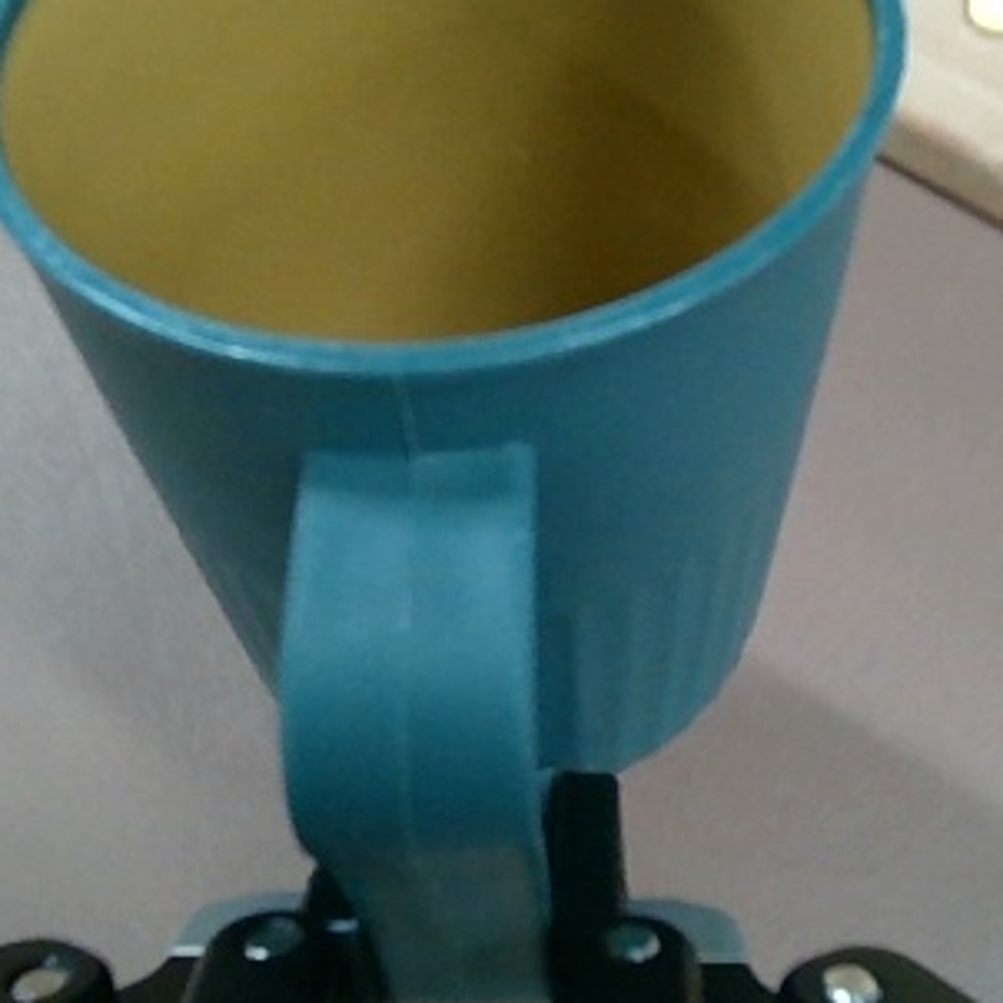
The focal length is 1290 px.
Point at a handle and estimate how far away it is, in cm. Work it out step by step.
Position in the image: (413, 702)
Endpoints: (282, 732), (537, 724)
Size in pixels = √((537 - 282)² + (732 - 724)²) = 255 px
Actual size ≈ 1.8 cm
Depth = focal length · actual size / size in pixels = 1290 · 1.8 / 255 = 9.1 cm
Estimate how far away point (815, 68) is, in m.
0.13
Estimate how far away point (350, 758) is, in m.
0.09
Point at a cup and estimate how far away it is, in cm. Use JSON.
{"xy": [436, 237], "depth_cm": 17.7}
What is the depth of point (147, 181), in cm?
14.0
